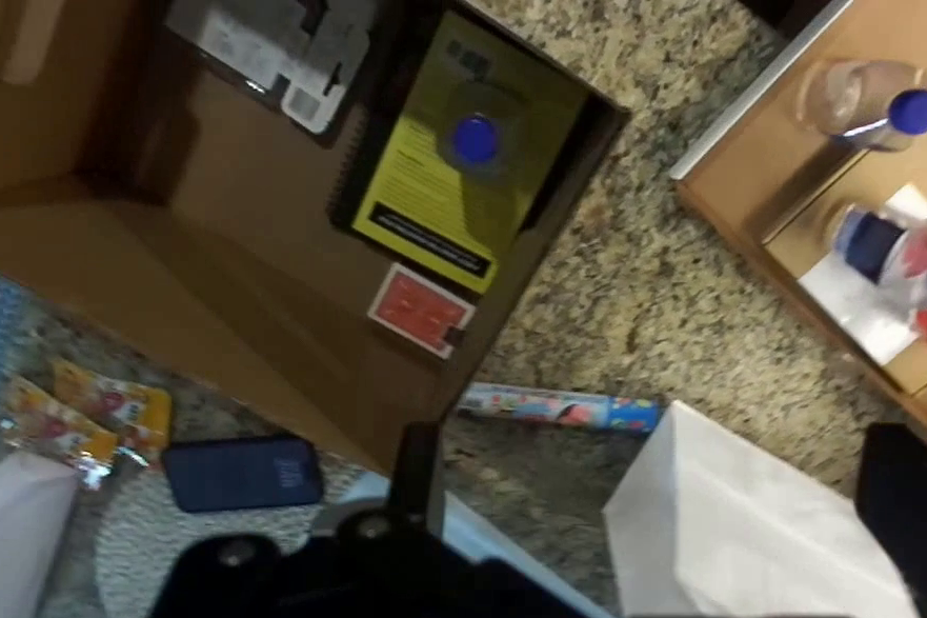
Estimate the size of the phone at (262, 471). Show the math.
Real size ≈ 15.0 cm
Edge pixels: (169, 480), (319, 467)
Size in the image = √((319 - 169)² + (480 - 467)²) = 151 px
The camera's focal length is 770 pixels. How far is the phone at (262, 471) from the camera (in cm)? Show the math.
Depth = focal length · real size / size in the image = 770 · 15.0 / 151 = 76.5 cm
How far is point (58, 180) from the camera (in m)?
0.680
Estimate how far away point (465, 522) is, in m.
0.745
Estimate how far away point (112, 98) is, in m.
0.680
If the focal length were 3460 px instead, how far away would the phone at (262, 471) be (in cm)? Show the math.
Depth = focal length · real size / size in the image = 3460 · 15.0 / 151 = 343.7 cm
